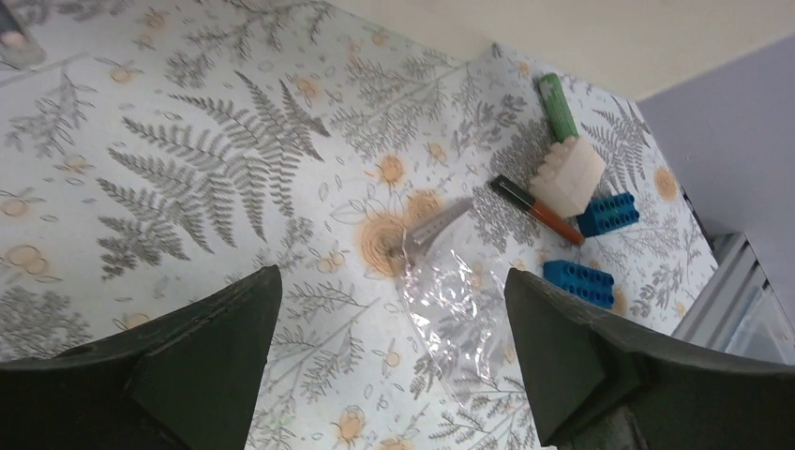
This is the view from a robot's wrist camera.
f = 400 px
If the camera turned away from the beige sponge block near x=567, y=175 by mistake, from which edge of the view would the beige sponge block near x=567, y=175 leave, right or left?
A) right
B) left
A
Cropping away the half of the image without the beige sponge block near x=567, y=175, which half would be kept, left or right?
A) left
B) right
B
